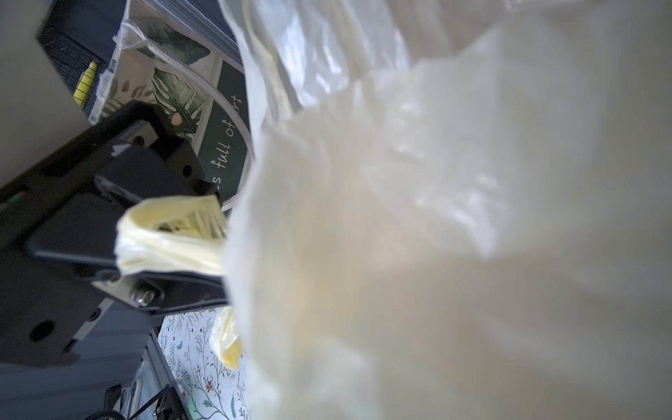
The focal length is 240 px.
Camera-to-spot at column 98, row 387 range? 55.2 cm
delta depth the spot at column 60, row 37 vs the spot at column 336, row 374? 38.2 cm
How far does the spot at column 125, row 246 lie from the point of view of this shot? 6.9 cm
What's the depth of the spot at column 82, row 122 in this frame? 9.5 cm
I want to know how far the spot at column 205, row 65 is from the camera. 31.3 cm
